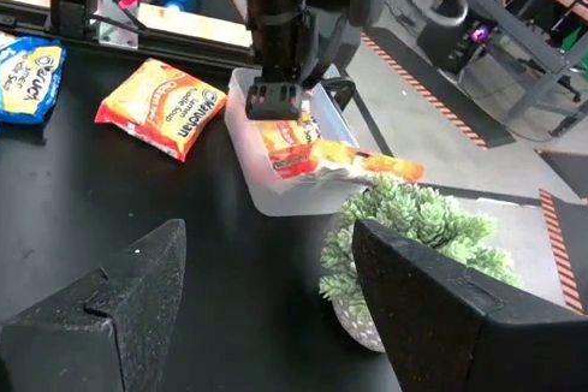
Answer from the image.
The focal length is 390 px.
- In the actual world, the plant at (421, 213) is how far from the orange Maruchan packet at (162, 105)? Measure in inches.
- 11.3 inches.
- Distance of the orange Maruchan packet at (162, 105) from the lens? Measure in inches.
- 17.2 inches.
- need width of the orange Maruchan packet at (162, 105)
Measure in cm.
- 10.5 centimetres.
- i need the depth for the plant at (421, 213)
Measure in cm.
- 28.7 centimetres.
